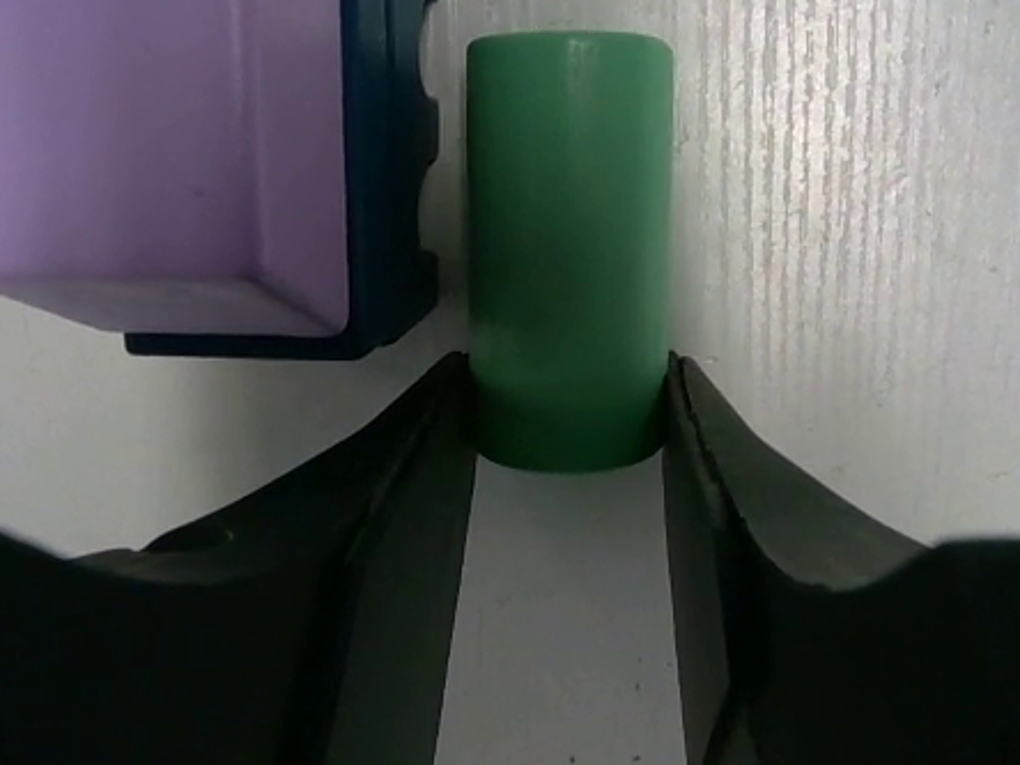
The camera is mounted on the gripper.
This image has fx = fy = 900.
[request] What is the real-world size of the mint green cylinder located at x=570, y=109 at its longest?
[A] 5.9cm
[B] 12.0cm
[reply] [A] 5.9cm
[request] How wide is the mint green cylinder located at x=570, y=109 where the fingers would close on it?
[A] 1.6cm
[B] 7.9cm
[C] 4.7cm
[D] 2.8cm
[reply] [D] 2.8cm
[request] I'm trying to figure out if the purple block located at x=136, y=63 or the mint green cylinder located at x=570, y=109 is closer to the camera. Which?
[A] the mint green cylinder
[B] the purple block
[reply] [B] the purple block
